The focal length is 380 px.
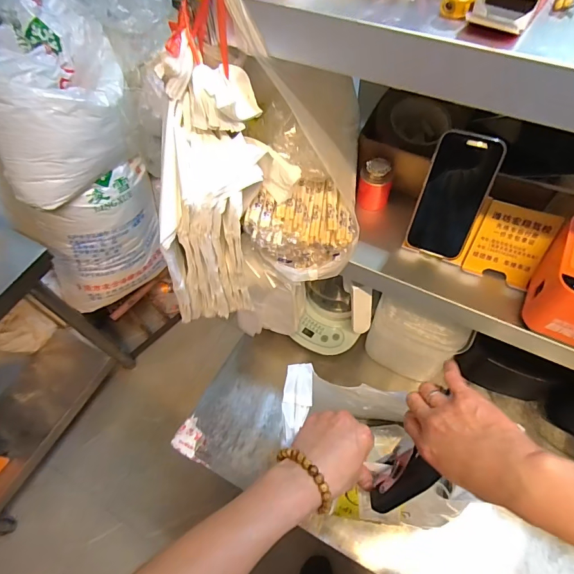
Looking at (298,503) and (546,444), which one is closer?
(298,503)

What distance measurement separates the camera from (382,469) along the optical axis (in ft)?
1.48

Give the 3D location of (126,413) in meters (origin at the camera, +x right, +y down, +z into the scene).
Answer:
(-0.662, 0.524, 1.584)

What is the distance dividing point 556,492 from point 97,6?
125.1cm

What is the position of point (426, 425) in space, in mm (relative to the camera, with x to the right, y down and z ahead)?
(137, 136, 377)

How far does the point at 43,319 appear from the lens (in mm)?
1370

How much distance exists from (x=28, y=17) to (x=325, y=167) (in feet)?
2.97

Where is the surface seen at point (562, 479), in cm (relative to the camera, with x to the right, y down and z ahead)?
(19.7, 13.8, 27.4)

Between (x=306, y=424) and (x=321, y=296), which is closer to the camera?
(x=306, y=424)

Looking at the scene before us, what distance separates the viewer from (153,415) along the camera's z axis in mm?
1636

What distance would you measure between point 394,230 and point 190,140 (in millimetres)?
333

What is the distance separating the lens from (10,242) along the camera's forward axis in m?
1.01

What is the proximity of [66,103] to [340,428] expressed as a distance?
3.098 feet

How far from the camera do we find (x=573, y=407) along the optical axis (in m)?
0.63

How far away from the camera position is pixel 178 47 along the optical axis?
33.7cm

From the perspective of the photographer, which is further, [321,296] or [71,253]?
[71,253]

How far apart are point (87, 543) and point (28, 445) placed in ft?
1.47

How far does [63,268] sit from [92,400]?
555 millimetres

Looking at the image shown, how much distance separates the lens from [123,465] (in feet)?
5.09

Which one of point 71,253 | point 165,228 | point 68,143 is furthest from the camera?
point 71,253

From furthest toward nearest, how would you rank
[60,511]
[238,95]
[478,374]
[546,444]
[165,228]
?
[60,511]
[478,374]
[546,444]
[165,228]
[238,95]

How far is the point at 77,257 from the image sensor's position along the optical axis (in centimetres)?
118.9

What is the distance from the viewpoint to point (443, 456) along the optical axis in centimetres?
35.4
